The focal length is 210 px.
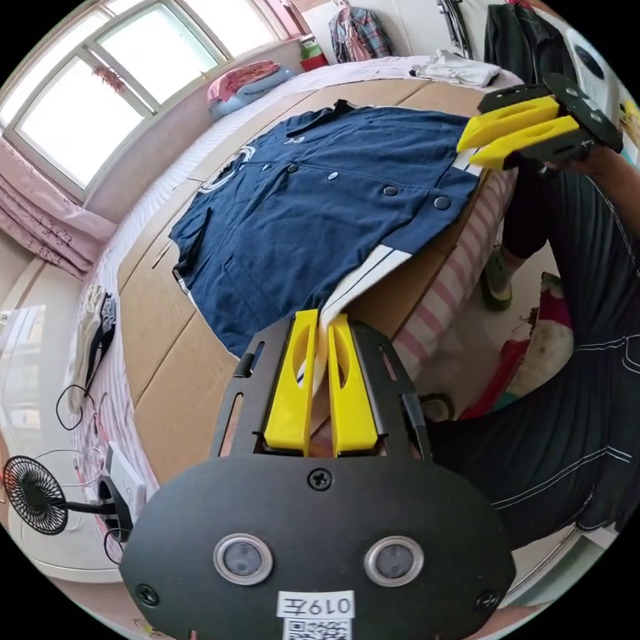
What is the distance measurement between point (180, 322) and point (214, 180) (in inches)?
18.07

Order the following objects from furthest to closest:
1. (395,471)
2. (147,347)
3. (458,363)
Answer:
(458,363) → (147,347) → (395,471)

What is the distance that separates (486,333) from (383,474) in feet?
2.887

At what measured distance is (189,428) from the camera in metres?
0.238

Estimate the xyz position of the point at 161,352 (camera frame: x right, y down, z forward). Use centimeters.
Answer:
(-28.7, 6.0, 32.4)

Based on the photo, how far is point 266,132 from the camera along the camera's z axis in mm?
558

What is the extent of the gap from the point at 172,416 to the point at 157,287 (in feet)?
1.067

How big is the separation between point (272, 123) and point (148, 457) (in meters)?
1.032

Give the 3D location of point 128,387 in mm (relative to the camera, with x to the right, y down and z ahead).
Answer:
(-411, 151, 338)

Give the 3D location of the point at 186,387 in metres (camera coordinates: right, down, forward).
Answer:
(-0.192, 0.098, 0.267)

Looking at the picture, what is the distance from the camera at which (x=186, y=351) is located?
296 mm

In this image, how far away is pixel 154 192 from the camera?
1.046 meters

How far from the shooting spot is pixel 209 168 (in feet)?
2.049

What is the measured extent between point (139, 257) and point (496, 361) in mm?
1358

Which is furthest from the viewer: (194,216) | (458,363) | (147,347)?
(458,363)

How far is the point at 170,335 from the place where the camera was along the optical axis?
0.330 m

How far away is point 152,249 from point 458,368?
1.137m

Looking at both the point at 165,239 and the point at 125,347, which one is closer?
the point at 125,347

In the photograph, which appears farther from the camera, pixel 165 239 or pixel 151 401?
pixel 165 239

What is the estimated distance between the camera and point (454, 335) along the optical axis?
0.729m

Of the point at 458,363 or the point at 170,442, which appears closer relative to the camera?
the point at 170,442

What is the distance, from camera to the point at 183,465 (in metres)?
0.220

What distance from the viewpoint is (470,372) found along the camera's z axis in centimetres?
66.2
